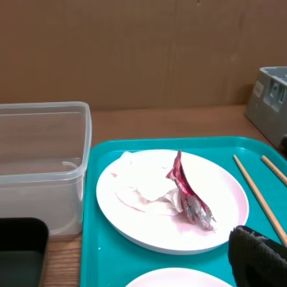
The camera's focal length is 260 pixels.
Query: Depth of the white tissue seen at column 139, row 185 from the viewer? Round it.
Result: 0.36 m
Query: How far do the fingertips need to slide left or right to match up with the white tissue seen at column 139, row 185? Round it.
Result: right 0.05 m
